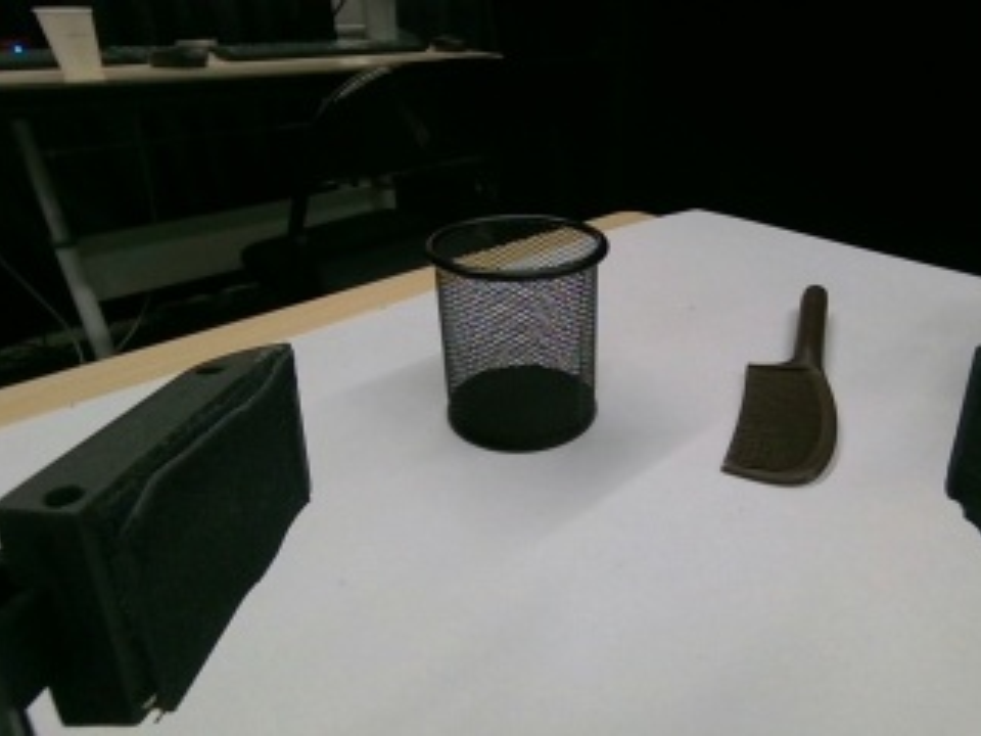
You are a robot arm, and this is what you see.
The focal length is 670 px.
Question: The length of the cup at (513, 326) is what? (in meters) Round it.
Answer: 0.13 m

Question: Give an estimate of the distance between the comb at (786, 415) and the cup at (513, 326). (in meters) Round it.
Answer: 0.16 m

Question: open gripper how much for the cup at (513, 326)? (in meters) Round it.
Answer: 0.08 m

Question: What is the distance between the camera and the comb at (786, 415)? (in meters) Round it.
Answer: 0.36 m

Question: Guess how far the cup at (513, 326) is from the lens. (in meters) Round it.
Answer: 0.31 m

